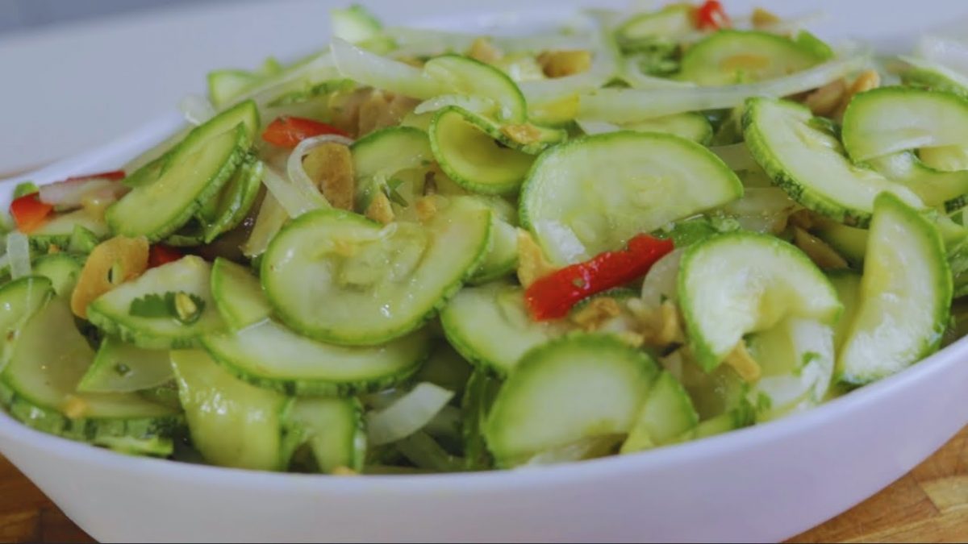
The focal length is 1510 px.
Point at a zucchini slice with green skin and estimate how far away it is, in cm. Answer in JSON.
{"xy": [314, 361], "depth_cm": 29.9}
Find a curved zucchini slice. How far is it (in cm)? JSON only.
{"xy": [372, 271], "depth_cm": 31.4}
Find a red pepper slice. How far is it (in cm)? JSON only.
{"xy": [592, 277], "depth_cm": 31.0}
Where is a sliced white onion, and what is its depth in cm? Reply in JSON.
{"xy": [707, 97], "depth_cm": 36.4}
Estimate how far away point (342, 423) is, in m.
0.29
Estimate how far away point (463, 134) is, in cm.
34.2
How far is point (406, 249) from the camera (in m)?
0.32
